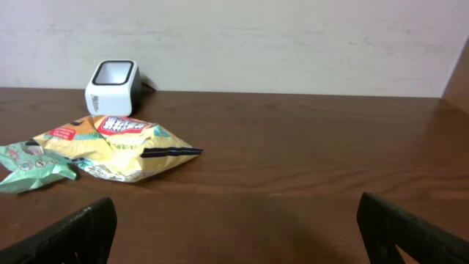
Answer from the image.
1. Horizontal alignment with the white-and-yellow plastic snack bag seen at (122,149) requires moving which way, left or right?
It's left for the white-and-yellow plastic snack bag seen at (122,149).
2. For alignment with the teal wrapper seen at (38,167), what lateral step should the arm take?
It comes to 25.9 cm to the left.
3. How far must the end effector move forward until its tips are level with the teal wrapper seen at (38,167)?
19.1 cm along the approach axis.
